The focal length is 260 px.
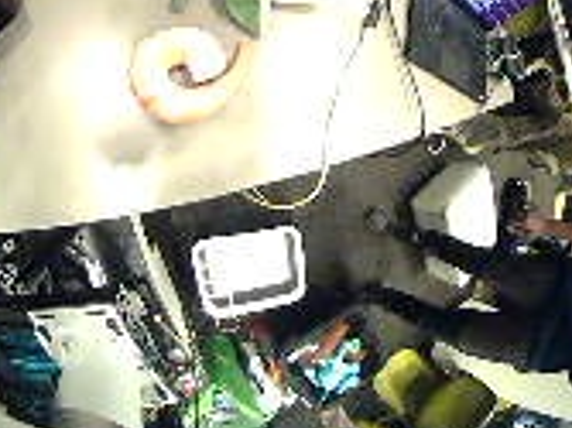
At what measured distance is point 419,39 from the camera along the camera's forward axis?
39.2cm

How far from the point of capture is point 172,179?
321 mm

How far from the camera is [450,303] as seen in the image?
75.63 inches

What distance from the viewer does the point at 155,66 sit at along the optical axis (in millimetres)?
240

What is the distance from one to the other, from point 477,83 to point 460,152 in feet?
4.20

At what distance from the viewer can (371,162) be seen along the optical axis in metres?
1.24

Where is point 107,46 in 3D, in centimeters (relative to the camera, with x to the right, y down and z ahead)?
(-23.3, -18.1, 23.6)

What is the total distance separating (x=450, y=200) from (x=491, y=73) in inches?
28.77

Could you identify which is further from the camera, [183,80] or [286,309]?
[286,309]

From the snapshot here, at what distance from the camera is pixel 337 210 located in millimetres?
1224

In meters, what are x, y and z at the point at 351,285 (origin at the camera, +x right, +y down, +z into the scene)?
(0.328, 0.391, 1.377)

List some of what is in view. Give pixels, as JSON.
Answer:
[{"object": "large white desk", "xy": [59, 111]}]

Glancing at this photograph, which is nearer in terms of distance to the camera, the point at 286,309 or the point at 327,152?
the point at 327,152

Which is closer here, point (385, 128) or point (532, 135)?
point (385, 128)

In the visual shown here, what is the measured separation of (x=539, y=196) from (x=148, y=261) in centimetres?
340.2

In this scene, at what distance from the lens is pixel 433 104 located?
0.47 meters

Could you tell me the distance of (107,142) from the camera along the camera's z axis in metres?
0.28

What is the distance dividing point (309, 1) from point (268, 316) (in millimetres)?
1248
